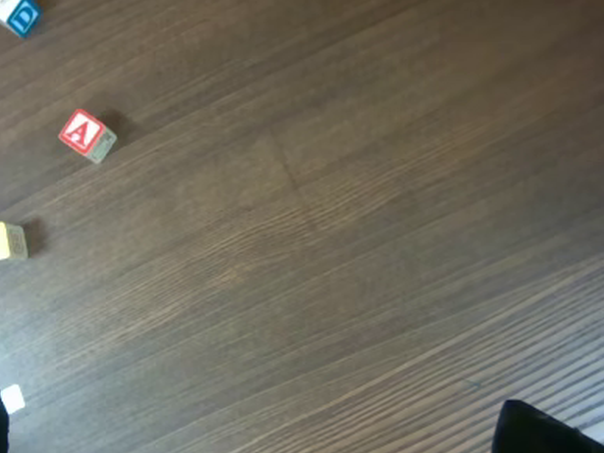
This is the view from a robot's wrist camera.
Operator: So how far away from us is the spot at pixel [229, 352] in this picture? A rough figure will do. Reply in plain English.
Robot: It's about 0.41 m away.
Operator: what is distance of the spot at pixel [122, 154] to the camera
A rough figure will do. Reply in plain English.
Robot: Approximately 0.43 m.
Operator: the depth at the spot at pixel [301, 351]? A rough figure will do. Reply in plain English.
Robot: Approximately 0.41 m.
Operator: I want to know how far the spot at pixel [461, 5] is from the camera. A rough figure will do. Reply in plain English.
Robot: Depth: 0.45 m.
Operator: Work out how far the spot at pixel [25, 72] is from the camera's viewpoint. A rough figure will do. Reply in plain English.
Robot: That's 0.44 m.
